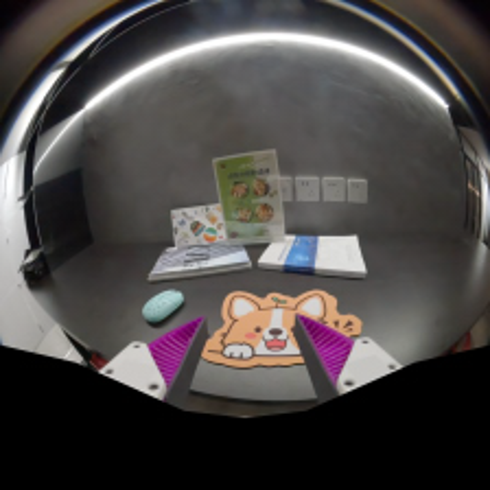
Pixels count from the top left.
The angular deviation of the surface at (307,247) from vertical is 90 degrees.
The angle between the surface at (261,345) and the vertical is 89 degrees.
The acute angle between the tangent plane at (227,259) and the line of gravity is 85 degrees.
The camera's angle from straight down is 68 degrees.
